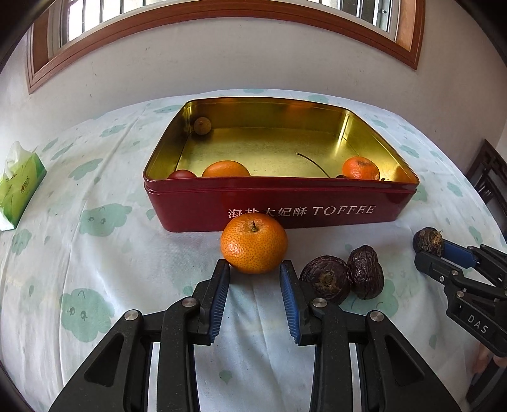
Operator: How far should the jaws open to grab the orange at 252,241 (centimeters)? Answer in JSON.
Robot: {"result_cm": 4.0}
Operator: Could you estimate how far the fruit at 328,273 is from the camera (centimeters)? Answer in JSON.
Robot: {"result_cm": 10.6}
Operator: From this vantage point, how far off is the orange at 252,241 (centimeters)? Answer in JSON.
Robot: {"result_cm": 10.9}
